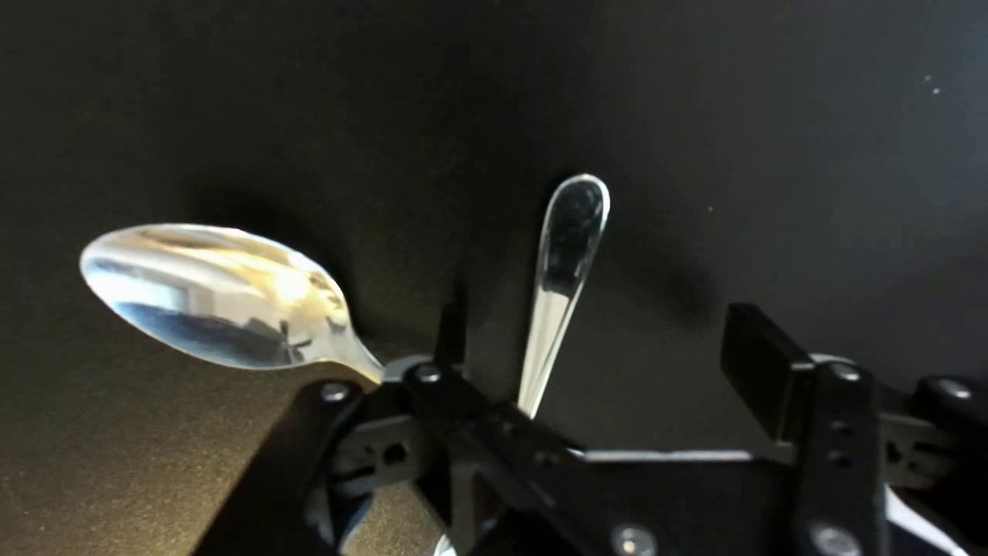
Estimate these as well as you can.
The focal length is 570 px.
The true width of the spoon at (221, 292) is 35 mm.
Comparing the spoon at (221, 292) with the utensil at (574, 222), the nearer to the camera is the spoon.
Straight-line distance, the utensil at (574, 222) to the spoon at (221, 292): 93 mm.
